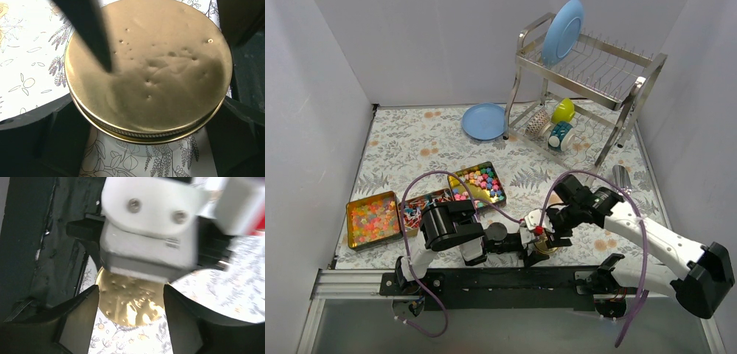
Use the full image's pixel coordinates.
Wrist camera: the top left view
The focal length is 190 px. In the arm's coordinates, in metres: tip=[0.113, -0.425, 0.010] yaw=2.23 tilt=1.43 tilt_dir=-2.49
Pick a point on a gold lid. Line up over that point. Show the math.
Gold lid: at (149, 63)
Going straight down, the gripper lands at: (148, 87)
Offset right in the picture ≈ 0.000 m
Offset up in the picture ≈ -0.015 m (as if seen from straight overhead; perspective puts the point's pixel above the landing spot)
Picture right, in the arm's axes = (cos(yaw), sin(yaw)) = (cos(2.23), sin(2.23)) = (-0.612, 0.790)
Picture up, in the arm's axes = (-sin(yaw), cos(yaw)) = (-0.790, -0.612)
Move = offset right × picture right + offset up × picture up = 0.000 × (-0.612, 0.790) + (-0.015) × (-0.790, -0.612) = (0.012, 0.009) m
Goal = tip + move = (0.113, -0.425) + (0.012, 0.009) = (0.125, -0.416) m
Length of the move = √(0.012² + 0.009²) = 0.015 m
Lined up already (within 0.02 m)? 0.015 < 0.02, so yes
